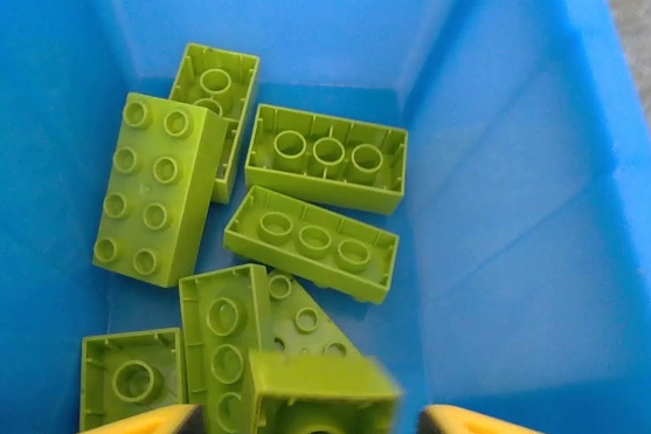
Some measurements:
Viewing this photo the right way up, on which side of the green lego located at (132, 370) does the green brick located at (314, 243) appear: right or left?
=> right
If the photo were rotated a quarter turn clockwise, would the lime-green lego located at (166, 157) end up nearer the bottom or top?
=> top
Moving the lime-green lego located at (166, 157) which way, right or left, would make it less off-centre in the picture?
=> right
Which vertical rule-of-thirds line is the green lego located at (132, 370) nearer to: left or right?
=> left
